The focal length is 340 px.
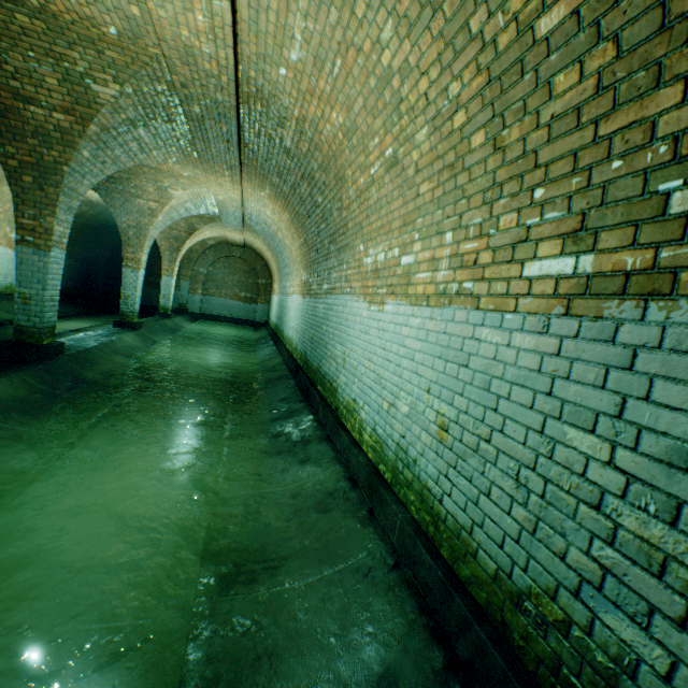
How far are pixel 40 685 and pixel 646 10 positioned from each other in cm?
399

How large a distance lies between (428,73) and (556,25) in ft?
3.39

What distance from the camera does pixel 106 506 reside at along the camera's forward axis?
317 cm

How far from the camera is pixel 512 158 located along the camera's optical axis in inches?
75.1

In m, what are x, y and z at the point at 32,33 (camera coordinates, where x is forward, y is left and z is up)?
(4.10, 3.71, 3.70)

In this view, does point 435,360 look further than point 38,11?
No

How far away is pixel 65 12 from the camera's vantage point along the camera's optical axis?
3.79m

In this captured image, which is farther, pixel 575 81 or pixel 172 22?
pixel 172 22

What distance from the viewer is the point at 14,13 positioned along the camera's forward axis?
3.88m

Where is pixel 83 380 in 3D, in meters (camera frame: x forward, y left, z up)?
(5.92, 4.48, -0.62)

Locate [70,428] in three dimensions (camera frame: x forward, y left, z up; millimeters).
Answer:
(4289, 3411, -1052)

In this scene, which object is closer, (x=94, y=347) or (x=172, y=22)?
(x=172, y=22)

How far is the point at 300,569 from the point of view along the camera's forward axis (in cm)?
255

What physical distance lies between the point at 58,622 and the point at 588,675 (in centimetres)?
279

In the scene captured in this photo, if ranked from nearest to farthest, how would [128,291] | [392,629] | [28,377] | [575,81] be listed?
[575,81], [392,629], [28,377], [128,291]

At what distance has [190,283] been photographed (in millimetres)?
19844

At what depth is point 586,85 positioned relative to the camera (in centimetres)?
148

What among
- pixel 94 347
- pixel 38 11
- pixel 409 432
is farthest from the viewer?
pixel 94 347

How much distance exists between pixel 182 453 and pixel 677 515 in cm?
465

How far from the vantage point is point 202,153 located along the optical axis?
22.4 feet

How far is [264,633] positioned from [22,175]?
7.07 metres

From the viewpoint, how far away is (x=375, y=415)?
3.49m

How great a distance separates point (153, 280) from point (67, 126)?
1606cm
